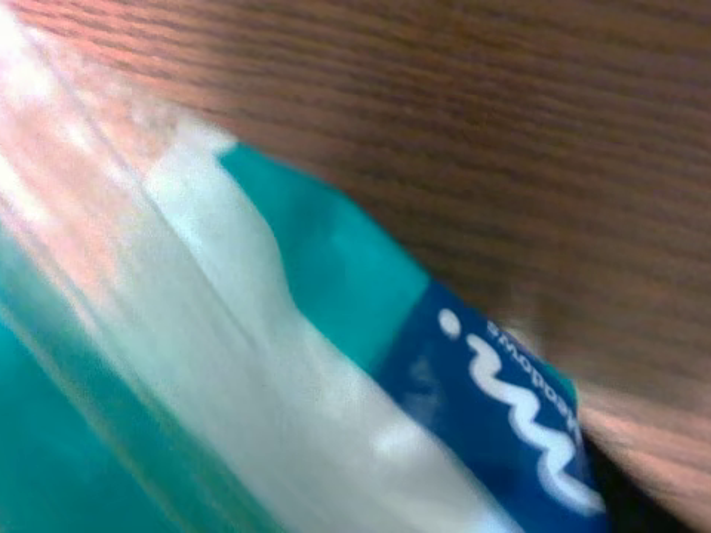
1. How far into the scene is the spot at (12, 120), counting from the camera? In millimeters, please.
91
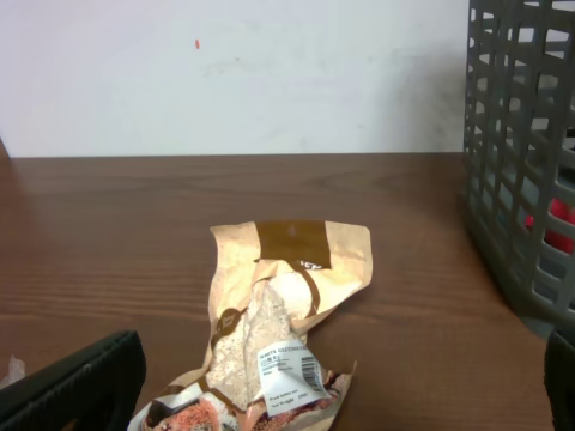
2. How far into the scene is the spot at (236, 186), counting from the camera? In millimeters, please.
548
